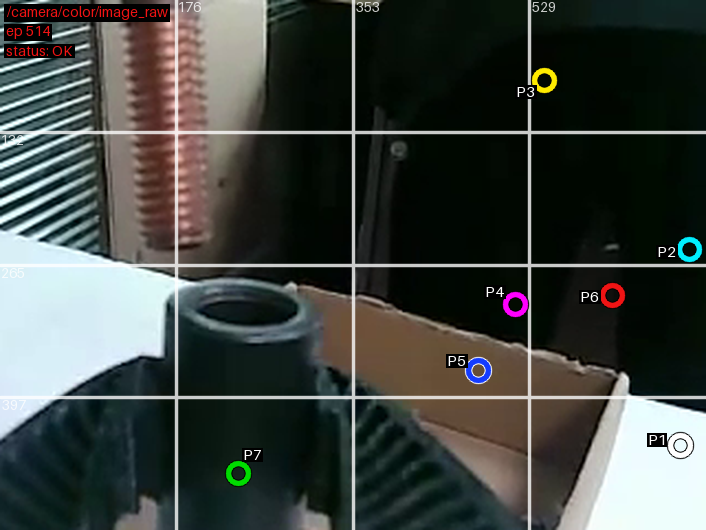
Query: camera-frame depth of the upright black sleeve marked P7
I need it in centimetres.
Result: The camera is 13.0 centimeters from the upright black sleeve marked P7.
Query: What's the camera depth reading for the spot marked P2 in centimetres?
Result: Looks like 86.7 centimeters.
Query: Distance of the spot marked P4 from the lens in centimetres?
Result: Roughly 93.5 centimeters.
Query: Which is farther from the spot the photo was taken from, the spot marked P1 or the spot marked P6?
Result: The spot marked P6 is more distant.
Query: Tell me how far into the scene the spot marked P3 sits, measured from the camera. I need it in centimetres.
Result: The spot marked P3 sits about 83.1 centimeters away.
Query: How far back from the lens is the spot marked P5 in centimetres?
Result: Maybe 43.4 centimeters.
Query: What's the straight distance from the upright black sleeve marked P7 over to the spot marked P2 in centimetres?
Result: About 79.5 centimeters apart.
